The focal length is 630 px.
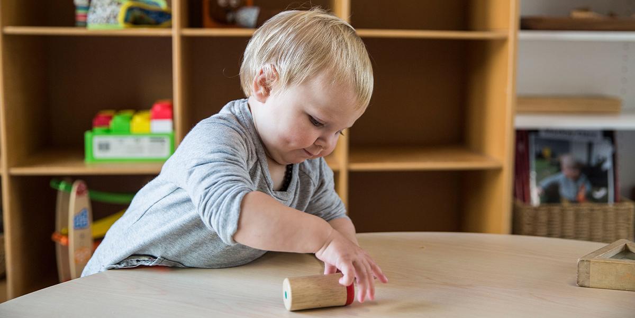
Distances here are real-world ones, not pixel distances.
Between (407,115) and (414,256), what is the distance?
141 cm

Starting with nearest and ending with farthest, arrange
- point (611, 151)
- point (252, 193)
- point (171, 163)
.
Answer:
1. point (252, 193)
2. point (171, 163)
3. point (611, 151)

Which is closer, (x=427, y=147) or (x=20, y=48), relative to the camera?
(x=20, y=48)

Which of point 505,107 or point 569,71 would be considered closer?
point 505,107

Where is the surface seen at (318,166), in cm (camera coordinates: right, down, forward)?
(0, 1, 116)

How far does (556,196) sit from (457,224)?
440 millimetres

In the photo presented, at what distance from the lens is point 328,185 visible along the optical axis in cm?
117

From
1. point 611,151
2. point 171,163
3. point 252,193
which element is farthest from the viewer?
point 611,151

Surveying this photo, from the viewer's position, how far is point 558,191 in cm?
213

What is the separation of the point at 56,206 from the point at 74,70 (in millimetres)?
480

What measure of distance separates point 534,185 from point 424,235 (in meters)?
1.18

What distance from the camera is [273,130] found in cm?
97

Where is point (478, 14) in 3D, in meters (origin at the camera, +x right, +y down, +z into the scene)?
(0.56, -0.50, 2.16)

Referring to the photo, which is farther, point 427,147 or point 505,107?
point 427,147

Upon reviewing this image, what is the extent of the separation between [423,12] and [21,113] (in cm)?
140

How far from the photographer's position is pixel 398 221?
2438mm

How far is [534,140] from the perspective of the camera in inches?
86.0

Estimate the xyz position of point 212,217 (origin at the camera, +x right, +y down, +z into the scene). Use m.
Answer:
(-0.13, 0.07, 0.77)

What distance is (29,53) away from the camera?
78.3 inches

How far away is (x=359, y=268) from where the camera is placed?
78cm

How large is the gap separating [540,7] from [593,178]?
63cm

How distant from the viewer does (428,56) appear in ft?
7.61

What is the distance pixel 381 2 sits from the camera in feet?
7.38
